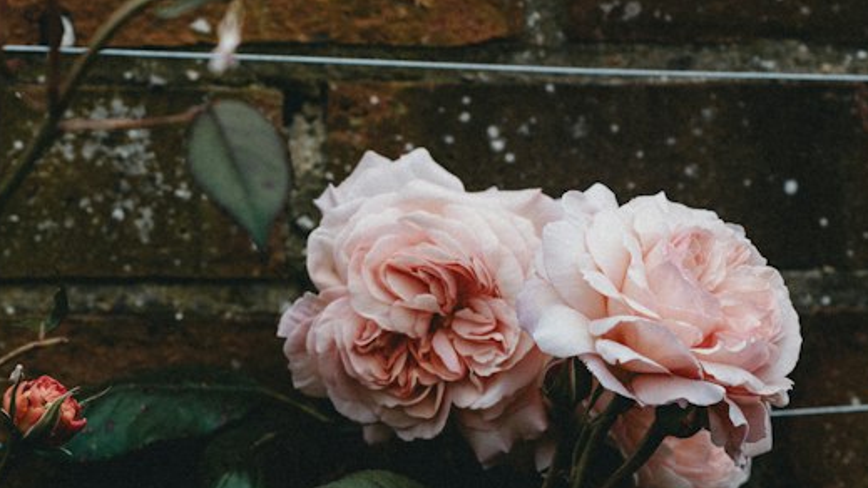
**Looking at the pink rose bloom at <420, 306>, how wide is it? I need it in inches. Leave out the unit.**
3.2

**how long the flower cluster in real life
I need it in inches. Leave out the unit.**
6.1

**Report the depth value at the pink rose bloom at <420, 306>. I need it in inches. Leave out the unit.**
25.5

